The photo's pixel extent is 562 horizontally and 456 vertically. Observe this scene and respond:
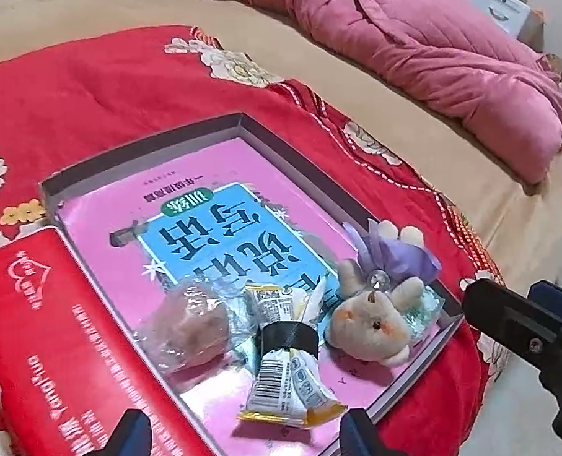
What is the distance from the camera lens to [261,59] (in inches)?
24.15

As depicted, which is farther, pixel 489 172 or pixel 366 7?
pixel 366 7

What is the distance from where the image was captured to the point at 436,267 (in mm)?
255

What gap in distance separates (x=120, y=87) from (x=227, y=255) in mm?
299

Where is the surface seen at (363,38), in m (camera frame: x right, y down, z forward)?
(0.162, -0.377, 0.665)

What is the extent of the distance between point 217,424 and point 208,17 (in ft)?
2.632

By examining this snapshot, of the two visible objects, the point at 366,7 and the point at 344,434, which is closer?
the point at 344,434

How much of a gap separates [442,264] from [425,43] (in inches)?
20.84

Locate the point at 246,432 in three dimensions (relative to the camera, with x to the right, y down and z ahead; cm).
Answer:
(-2.0, 12.5, 20.9)

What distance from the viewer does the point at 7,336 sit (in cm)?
13.7

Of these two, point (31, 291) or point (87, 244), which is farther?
point (87, 244)

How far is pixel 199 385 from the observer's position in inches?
8.85

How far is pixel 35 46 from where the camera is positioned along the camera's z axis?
540 millimetres

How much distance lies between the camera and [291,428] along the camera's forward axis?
0.217m

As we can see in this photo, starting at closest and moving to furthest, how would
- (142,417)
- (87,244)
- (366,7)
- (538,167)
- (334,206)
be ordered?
1. (142,417)
2. (87,244)
3. (334,206)
4. (538,167)
5. (366,7)

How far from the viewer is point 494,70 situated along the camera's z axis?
0.588 metres

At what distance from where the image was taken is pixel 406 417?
0.801ft

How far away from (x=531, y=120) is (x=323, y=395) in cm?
58.2

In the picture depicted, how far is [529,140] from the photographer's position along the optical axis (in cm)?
52.4

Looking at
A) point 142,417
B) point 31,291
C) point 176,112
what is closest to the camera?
point 142,417

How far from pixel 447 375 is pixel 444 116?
1.683 feet

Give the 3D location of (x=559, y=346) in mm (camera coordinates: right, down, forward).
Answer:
(87, 30, 90)

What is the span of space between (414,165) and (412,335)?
11.36 inches
